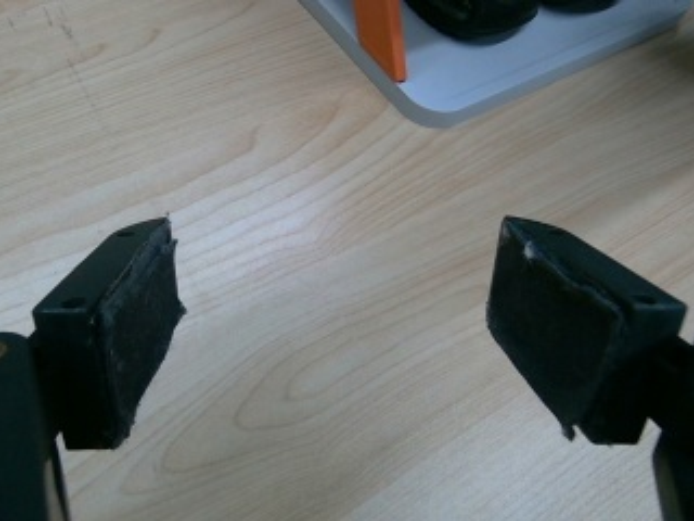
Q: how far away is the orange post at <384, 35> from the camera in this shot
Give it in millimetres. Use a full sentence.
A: By my estimate, the orange post at <384, 35> is 250 mm from the camera.
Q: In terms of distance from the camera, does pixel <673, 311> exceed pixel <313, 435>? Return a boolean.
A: false
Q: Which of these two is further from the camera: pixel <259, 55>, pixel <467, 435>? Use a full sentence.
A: Between pixel <259, 55> and pixel <467, 435>, the object deeper in the scene is pixel <259, 55>.
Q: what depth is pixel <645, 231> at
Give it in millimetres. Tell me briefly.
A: The z-distance from the camera to pixel <645, 231> is 254 mm.
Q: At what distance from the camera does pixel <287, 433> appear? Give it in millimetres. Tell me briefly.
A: Along the camera's viewing axis, pixel <287, 433> is 176 mm out.
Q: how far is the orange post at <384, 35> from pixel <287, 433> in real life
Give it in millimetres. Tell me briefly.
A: Pixel <287, 433> and the orange post at <384, 35> are 202 mm apart.
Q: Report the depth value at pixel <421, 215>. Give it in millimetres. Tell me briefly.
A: In camera coordinates, pixel <421, 215> has a depth of 236 mm.
